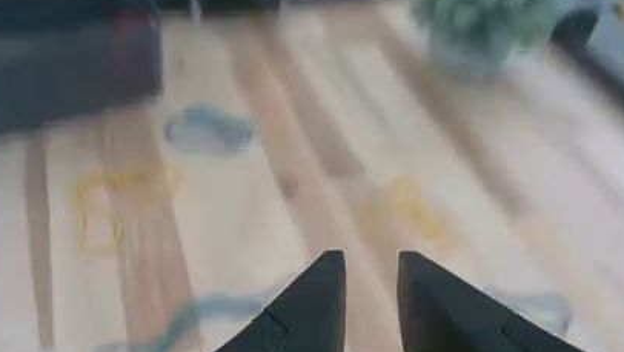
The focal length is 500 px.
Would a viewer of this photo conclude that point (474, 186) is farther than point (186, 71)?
No

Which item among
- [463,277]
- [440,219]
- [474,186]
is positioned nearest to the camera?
[463,277]

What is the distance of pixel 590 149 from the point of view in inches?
19.56

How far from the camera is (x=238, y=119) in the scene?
0.481 meters

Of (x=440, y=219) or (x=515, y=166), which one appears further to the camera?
(x=515, y=166)

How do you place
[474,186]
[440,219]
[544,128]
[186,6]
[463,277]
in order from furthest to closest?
1. [186,6]
2. [544,128]
3. [474,186]
4. [440,219]
5. [463,277]

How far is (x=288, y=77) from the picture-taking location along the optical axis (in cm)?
53.1

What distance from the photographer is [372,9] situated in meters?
0.642

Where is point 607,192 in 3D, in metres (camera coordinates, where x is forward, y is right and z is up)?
(0.459, 0.277, -0.016)

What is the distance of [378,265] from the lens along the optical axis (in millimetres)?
384

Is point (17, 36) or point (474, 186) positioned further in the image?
point (17, 36)

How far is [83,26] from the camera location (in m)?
0.548

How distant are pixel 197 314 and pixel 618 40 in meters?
2.655

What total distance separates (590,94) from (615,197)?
15.9cm

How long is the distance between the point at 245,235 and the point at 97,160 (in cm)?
14.8

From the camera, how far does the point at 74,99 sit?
1.435 feet

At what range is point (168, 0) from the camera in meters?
0.584

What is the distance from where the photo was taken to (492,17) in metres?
0.468

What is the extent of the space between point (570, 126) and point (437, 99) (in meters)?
0.143

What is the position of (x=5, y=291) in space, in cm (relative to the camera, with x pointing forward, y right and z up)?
(34.3, -20.9, -7.9)

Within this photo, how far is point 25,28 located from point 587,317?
59.1 centimetres

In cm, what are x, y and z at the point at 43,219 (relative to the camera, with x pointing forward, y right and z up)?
(38.4, -20.4, -3.3)

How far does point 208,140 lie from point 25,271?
17.9cm
